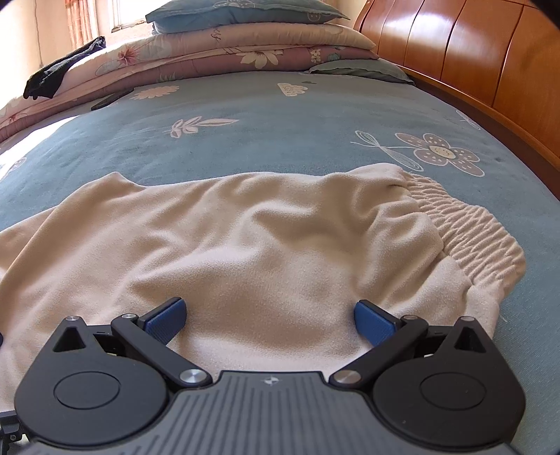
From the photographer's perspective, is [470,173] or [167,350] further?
[470,173]

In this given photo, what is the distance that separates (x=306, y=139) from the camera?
0.331 meters

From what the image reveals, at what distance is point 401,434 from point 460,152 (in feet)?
1.548

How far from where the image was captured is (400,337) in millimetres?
72

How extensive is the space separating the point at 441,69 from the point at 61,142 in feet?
3.591

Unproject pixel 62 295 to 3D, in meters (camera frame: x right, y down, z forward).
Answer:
(-0.162, 0.042, 0.151)

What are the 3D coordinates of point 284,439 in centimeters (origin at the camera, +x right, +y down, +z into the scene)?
(0.2, 3.6, 3.7)

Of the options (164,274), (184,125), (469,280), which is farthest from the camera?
(184,125)

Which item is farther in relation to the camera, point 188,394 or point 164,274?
point 164,274

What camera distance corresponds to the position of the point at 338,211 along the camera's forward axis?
0.575ft

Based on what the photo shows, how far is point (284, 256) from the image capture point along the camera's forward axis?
168 mm

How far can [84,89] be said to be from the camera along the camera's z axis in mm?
660

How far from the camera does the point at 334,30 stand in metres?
0.682

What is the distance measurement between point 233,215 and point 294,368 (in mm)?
123

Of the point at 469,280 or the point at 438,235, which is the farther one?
the point at 438,235

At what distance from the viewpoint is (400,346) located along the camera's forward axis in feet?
0.219

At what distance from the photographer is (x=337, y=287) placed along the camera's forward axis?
5.96 inches

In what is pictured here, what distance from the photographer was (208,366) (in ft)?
0.415

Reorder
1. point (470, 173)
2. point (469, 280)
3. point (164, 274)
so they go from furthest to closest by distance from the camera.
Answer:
point (470, 173) > point (164, 274) > point (469, 280)

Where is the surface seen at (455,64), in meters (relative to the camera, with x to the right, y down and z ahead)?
(0.570, -0.548, 0.514)

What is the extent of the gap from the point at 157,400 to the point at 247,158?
28.0cm

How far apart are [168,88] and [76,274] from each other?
670 mm

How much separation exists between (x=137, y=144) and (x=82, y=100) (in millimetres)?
714
